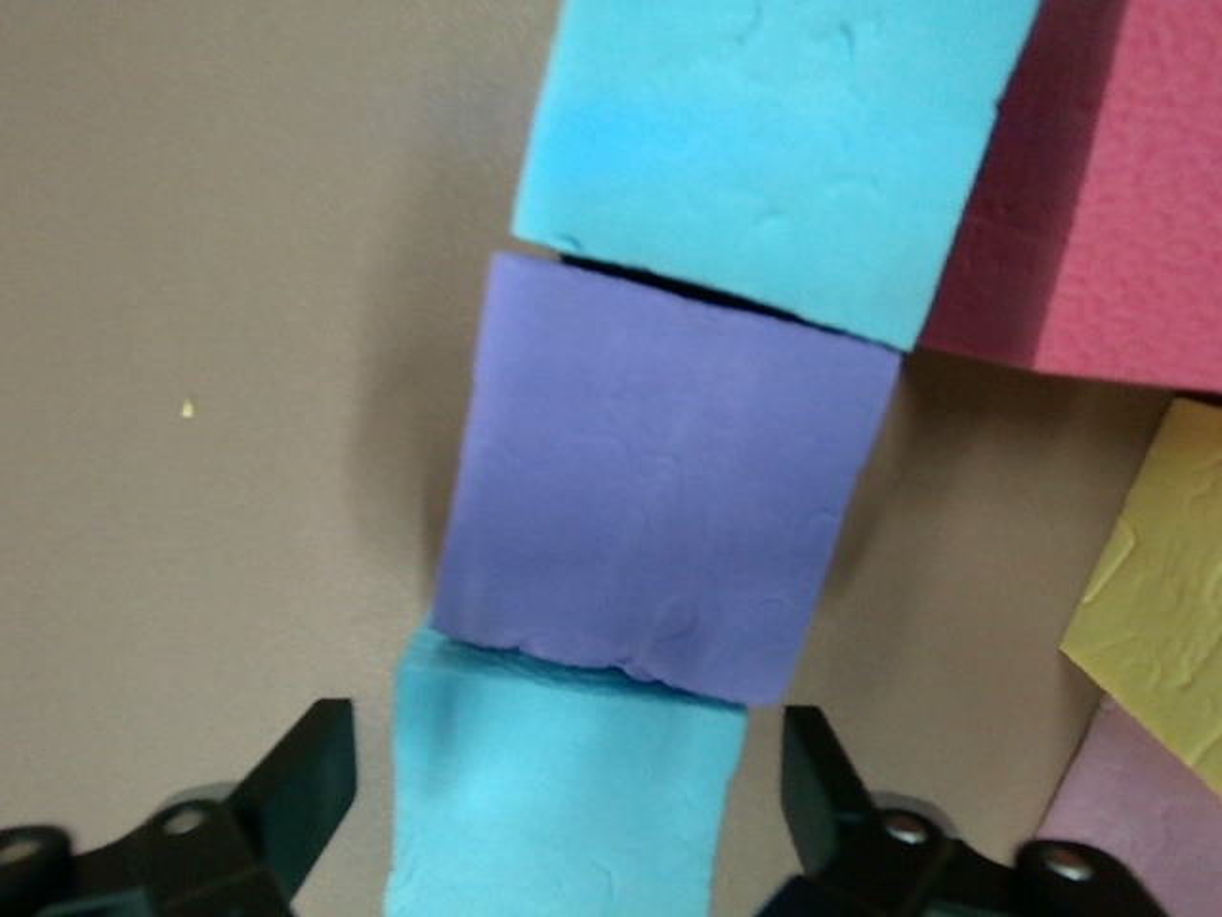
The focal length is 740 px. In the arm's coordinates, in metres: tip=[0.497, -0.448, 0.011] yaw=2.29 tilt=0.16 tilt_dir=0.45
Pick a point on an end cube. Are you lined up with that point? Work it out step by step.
End cube: pixel (552, 753)
Spot straight below the gripper: (570, 746)
Offset right in the picture ≈ 0.002 m
Offset up in the picture ≈ 0.027 m
Picture right, in the arm's axes = (cos(yaw), sin(yaw)) = (cos(2.29), sin(2.29)) = (-0.659, 0.752)
Picture up, in the arm's axes = (-sin(yaw), cos(yaw)) = (-0.752, -0.659)
Move = offset right * picture right + offset up * picture up = 0.002 * (-0.659, 0.752) + 0.027 * (-0.752, -0.659) = (-0.022, -0.016) m
Target = tip + move = (0.497, -0.448) + (-0.022, -0.016) = (0.475, -0.464) m
Length of the move = sqrt((-0.022)^2 + (-0.016)^2) = 0.027 m
Lined up (within 0.02 m)? 0.027 >= 0.02, so no
